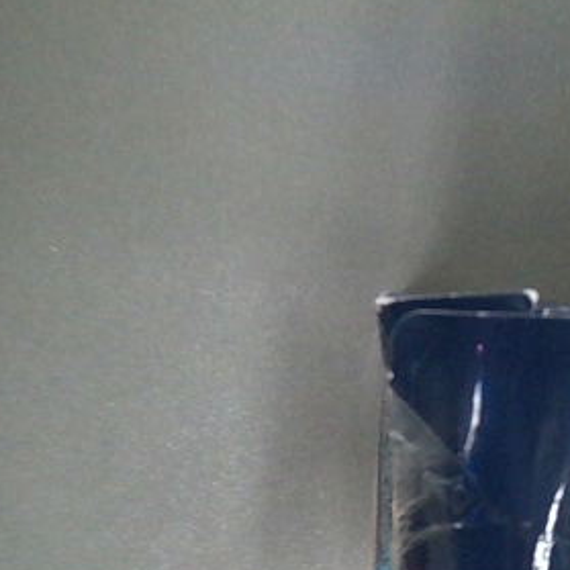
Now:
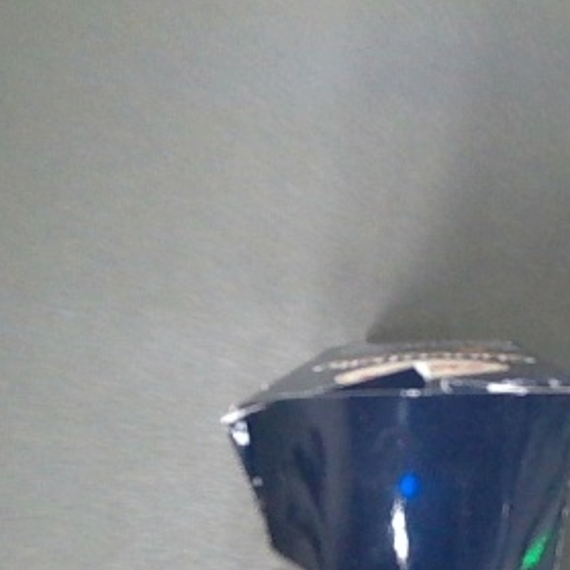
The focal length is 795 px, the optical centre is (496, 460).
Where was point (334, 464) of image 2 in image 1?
moved
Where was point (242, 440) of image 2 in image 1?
moved
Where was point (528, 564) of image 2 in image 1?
moved
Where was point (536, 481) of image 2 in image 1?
moved
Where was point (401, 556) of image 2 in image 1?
moved
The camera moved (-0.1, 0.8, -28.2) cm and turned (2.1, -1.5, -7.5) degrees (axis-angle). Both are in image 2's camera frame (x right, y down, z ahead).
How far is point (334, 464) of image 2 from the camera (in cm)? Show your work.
In image 1: it moved, so can't triangulate
Depth ≈ 10.6 cm
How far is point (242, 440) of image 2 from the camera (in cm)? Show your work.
In image 1: it moved, so can't triangulate
Depth ≈ 11.5 cm
